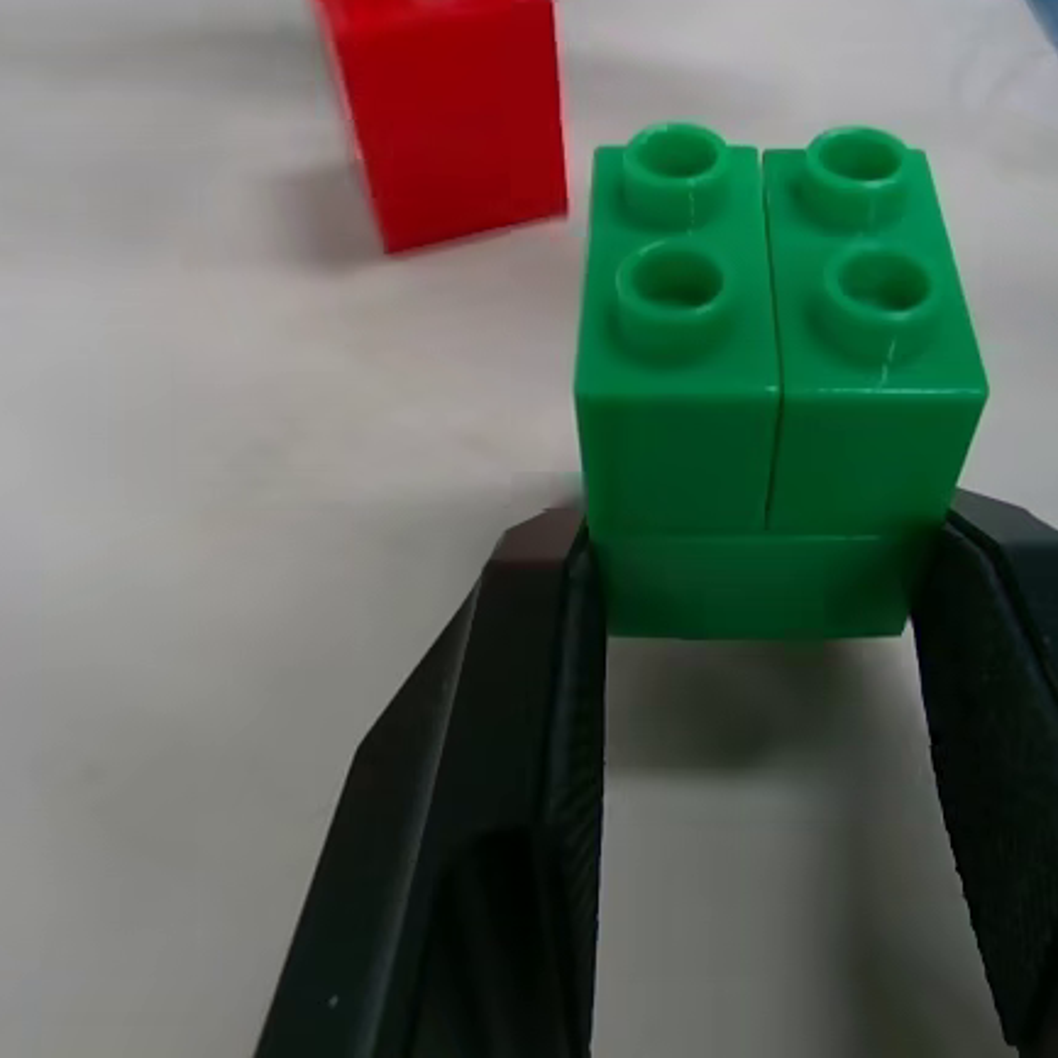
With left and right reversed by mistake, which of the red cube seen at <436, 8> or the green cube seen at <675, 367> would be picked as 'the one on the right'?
the red cube
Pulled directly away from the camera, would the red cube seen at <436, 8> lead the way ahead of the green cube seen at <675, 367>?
yes
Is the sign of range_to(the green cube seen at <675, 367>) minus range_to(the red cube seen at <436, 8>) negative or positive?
negative
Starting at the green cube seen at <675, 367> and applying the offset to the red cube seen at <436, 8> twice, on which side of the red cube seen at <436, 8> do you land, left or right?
left
